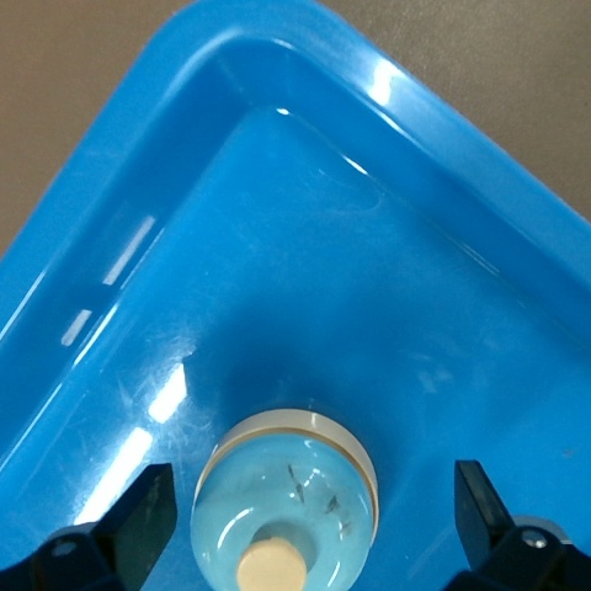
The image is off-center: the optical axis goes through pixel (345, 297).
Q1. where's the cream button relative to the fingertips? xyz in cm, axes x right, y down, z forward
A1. (-1.0, 1.7, -2.9)

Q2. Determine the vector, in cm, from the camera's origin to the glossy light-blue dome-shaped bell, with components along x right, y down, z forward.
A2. (-1.8, 6.0, 14.2)

